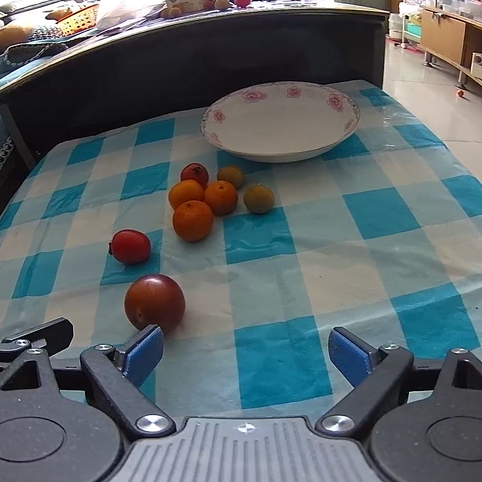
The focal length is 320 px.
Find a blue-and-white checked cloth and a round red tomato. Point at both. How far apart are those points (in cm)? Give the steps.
Blue-and-white checked cloth: at (382, 239), depth ≈ 23.7 cm
Round red tomato: at (129, 247), depth ≈ 24.8 cm
Gap across the image ≈ 20.5 cm
Depth gap = 24.8 - 23.7 = 1.1 cm
Distance = √(gap across the image² + depth gap²) = √(20.5² + 1.1²) = 20.5 cm
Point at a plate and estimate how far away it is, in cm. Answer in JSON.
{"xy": [280, 121], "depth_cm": 35.9}
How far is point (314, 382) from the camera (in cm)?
17.7
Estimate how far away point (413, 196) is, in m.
0.261
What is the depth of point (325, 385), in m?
0.175
